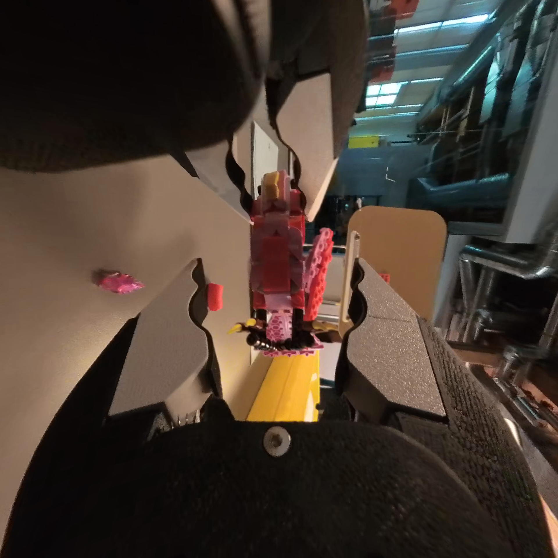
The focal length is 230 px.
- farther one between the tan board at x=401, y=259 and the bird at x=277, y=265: The tan board.
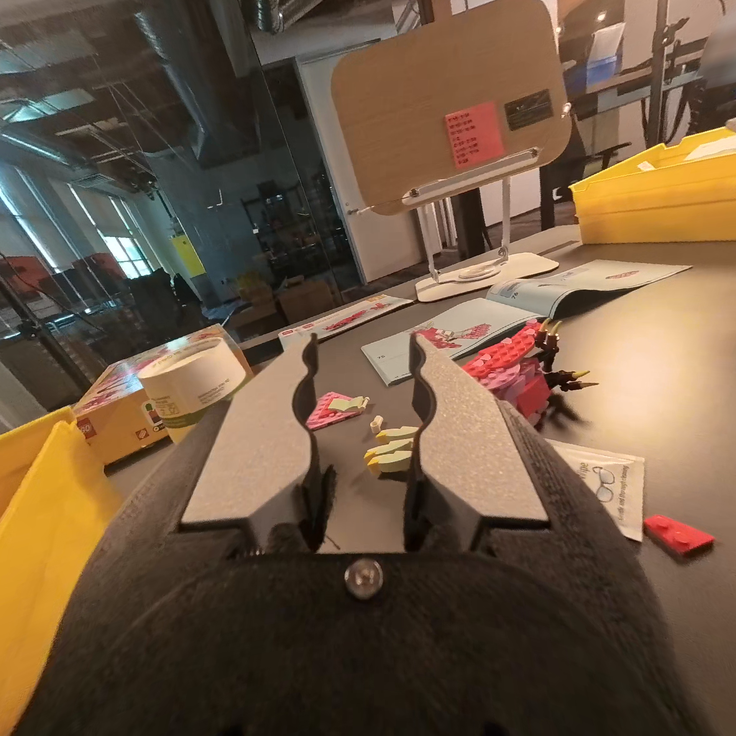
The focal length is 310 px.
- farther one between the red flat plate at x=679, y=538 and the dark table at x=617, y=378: The dark table.
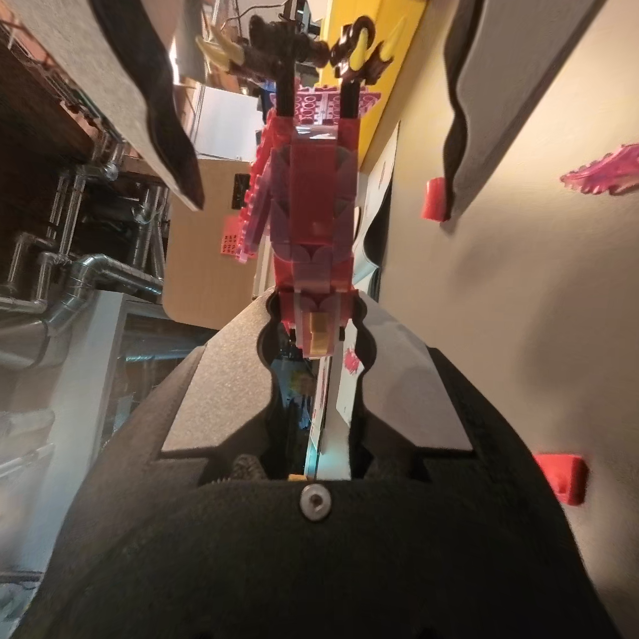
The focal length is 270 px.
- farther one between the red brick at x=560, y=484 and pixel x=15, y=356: Pixel x=15, y=356.
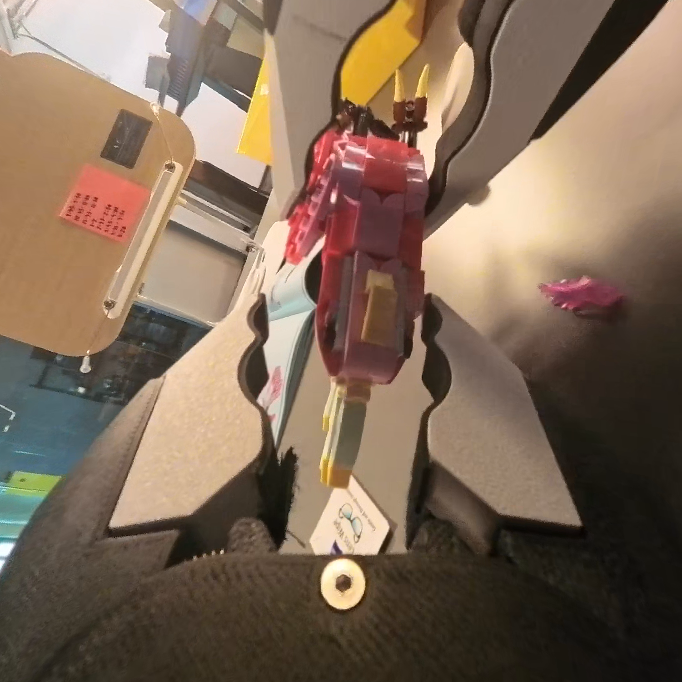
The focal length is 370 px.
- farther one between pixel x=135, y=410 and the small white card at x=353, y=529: The small white card at x=353, y=529.
